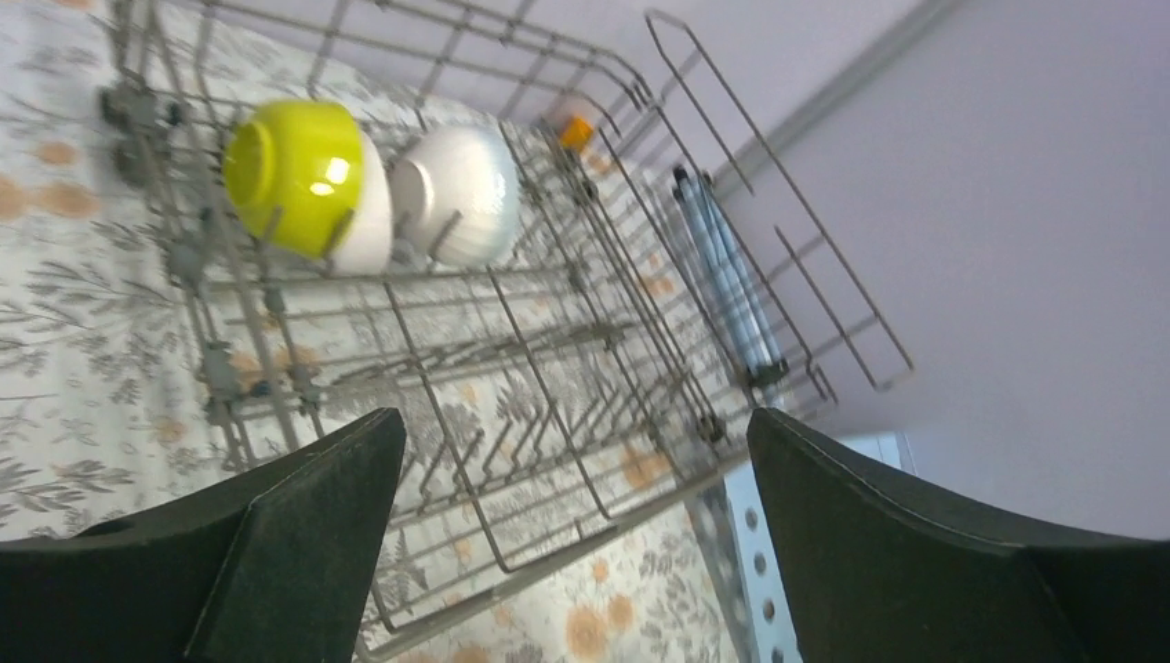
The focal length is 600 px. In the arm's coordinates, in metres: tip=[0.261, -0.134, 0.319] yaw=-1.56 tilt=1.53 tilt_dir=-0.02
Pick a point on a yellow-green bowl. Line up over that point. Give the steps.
Yellow-green bowl: pixel (294, 151)
Spot straight below the gripper: (267, 621)
Error right in the image ≈ -0.088 m (measured in the arm's xy plane; from this camera angle, the point appears right of the landing spot)
Error up in the image ≈ 0.238 m
Image right, in the arm's axes = (cos(yaw), sin(yaw)) = (cos(-1.56), sin(-1.56)) = (0.011, -1.000)
Image up, in the arm's axes = (-sin(yaw), cos(yaw)) = (1.000, 0.011)
Move = error right × image right + error up × image up = -0.088 × (0.011, -1.000) + 0.238 × (1.000, 0.011) = (0.237, 0.091) m
New position = tip + move = (0.261, -0.134) + (0.237, 0.091) = (0.498, -0.043) m
Distance to move = √(0.237² + 0.091²) = 0.254 m
Lined up already (within 0.02 m)? 0.254 ≥ 0.02, so no
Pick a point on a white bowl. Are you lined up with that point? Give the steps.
White bowl: pixel (453, 178)
Spot straight below the gripper: (267, 621)
Error right in the image ≈ 0.012 m
Error up in the image ≈ 0.285 m
Image right, in the arm's axes = (cos(yaw), sin(yaw)) = (cos(-1.56), sin(-1.56)) = (0.011, -1.000)
Image up, in the arm's axes = (-sin(yaw), cos(yaw)) = (1.000, 0.011)
Move = error right × image right + error up × image up = 0.012 × (0.011, -1.000) + 0.285 × (1.000, 0.011) = (0.285, -0.009) m
New position = tip + move = (0.261, -0.134) + (0.285, -0.009) = (0.546, -0.143) m
Distance to move = √(0.285² + (-0.009)²) = 0.285 m
Lined up (within 0.02 m)? 0.285 ≥ 0.02, so no
